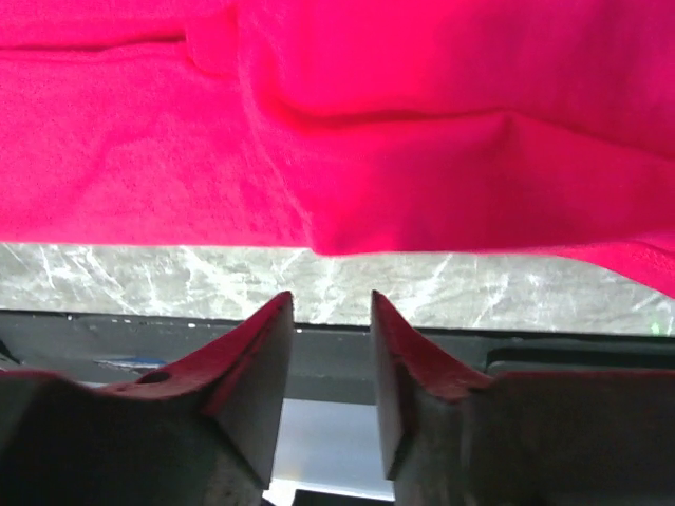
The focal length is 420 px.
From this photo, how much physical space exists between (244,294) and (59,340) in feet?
0.67

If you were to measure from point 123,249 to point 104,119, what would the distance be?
9.5 cm

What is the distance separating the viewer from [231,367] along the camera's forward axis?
8.3 centimetres

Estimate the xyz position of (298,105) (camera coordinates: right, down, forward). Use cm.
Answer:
(-1.3, -5.0, 13.9)

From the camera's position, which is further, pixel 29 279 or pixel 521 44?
pixel 29 279

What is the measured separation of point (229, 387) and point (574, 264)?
0.549 feet

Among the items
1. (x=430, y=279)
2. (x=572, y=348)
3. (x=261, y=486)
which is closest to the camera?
(x=261, y=486)

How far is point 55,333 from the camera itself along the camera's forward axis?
1.104 feet

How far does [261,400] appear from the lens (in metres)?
0.10

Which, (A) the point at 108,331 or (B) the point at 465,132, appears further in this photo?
(A) the point at 108,331

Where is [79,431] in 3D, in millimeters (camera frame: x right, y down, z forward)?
(-24, 17, 40)

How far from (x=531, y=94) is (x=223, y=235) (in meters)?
0.14

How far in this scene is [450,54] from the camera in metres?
0.12

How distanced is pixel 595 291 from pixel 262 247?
0.536 feet

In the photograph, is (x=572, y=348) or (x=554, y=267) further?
(x=572, y=348)

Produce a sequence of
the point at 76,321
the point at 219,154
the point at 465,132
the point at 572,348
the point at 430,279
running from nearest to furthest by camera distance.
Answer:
1. the point at 465,132
2. the point at 219,154
3. the point at 430,279
4. the point at 572,348
5. the point at 76,321

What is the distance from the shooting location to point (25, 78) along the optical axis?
15.0 centimetres

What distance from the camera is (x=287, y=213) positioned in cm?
18.2

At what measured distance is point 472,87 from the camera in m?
0.13

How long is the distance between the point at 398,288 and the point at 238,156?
0.11 meters

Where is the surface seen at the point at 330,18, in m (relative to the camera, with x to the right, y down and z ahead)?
(-0.002, -0.068, 0.119)

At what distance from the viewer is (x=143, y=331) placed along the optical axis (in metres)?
0.31

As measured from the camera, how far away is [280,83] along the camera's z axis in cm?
13.5
